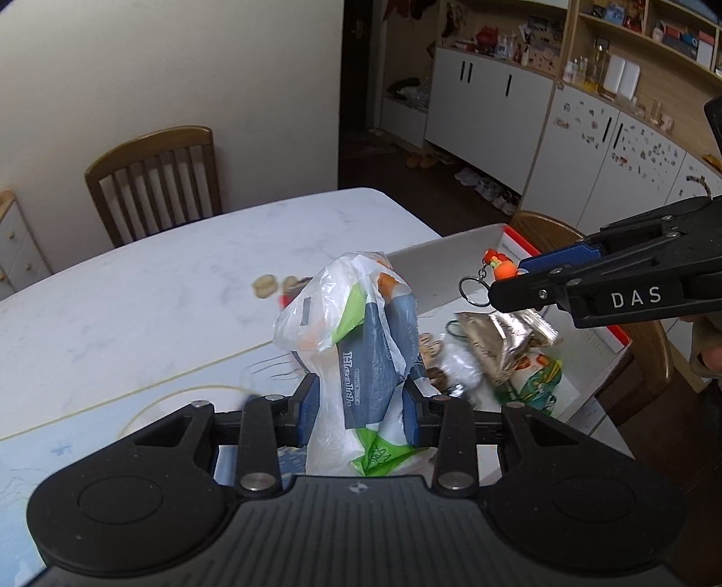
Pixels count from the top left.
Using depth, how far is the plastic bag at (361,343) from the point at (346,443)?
approx. 1.5 inches
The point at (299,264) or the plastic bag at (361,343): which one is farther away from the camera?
the point at (299,264)
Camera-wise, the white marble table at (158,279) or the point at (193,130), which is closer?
the white marble table at (158,279)
